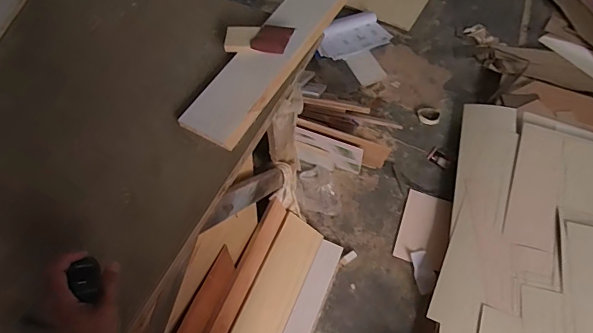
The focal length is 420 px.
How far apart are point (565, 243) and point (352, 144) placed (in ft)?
2.566

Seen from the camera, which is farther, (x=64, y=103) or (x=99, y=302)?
(x=64, y=103)

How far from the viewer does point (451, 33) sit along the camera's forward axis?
6.440 ft

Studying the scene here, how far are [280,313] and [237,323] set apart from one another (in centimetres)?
14.2

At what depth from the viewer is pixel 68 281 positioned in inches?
19.60

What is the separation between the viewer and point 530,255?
54.21 inches

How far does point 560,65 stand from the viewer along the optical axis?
1860 millimetres

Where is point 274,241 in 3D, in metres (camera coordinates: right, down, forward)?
(-0.075, 0.245, 1.376)

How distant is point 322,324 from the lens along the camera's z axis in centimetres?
133.0

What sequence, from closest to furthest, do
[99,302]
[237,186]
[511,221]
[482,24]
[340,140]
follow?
[99,302]
[237,186]
[340,140]
[511,221]
[482,24]

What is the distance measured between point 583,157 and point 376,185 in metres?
0.741

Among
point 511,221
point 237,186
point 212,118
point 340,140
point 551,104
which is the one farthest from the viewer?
point 551,104

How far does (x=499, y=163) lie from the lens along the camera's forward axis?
61.31 inches

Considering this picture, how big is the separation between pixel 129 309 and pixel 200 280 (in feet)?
1.344

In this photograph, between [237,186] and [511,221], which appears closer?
[237,186]

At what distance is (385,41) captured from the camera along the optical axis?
1.917 m

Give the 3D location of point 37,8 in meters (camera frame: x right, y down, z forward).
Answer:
(-0.588, -0.358, 0.910)

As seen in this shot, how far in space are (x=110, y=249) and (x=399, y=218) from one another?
3.628 ft

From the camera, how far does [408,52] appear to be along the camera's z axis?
189.9 cm

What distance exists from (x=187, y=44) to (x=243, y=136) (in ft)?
1.016

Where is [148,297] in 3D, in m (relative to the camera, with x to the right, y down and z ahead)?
(-0.223, 0.196, 0.620)

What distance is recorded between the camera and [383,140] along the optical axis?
169.6 centimetres
